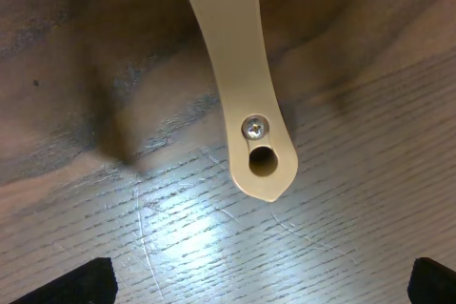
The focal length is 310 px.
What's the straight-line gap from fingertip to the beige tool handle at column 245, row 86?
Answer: about 2.5 inches
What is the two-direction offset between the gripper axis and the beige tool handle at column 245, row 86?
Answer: left: 0.2 inches and up: 2.1 inches
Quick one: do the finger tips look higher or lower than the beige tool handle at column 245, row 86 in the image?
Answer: lower
